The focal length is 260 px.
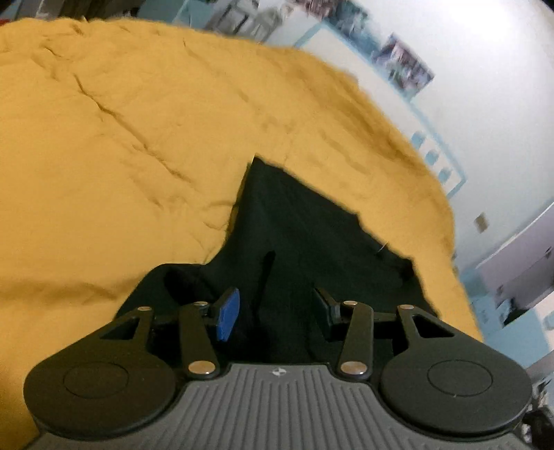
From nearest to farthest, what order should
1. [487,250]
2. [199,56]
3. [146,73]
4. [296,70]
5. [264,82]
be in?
1. [146,73]
2. [199,56]
3. [264,82]
4. [296,70]
5. [487,250]

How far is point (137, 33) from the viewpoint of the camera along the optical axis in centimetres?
30.3

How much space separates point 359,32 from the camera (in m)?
1.35

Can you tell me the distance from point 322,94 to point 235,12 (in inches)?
33.00

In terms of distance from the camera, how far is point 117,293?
0.12m

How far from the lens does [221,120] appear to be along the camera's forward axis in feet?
1.12

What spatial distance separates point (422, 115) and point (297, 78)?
3.405 ft

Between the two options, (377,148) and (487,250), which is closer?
(377,148)

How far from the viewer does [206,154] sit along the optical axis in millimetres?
272

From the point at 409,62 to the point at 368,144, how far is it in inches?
32.87

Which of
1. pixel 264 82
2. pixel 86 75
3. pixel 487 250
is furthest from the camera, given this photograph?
pixel 487 250

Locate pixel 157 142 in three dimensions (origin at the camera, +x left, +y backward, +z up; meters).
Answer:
(0.120, -0.222, 0.086)

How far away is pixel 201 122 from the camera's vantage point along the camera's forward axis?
0.984 feet

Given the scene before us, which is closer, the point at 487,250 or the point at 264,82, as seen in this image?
the point at 264,82

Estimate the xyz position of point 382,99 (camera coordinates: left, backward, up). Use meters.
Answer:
(-0.711, -1.545, 0.913)

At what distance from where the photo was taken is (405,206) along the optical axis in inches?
42.84

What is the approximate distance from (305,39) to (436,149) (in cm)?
122.9

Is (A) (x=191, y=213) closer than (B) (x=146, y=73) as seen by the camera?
Yes

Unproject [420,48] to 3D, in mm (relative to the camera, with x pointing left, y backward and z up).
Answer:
(-988, -1290, 1286)

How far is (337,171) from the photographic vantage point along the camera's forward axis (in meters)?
0.64

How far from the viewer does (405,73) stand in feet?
4.67

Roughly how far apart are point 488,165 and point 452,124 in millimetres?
459

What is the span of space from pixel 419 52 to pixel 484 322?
2041 mm
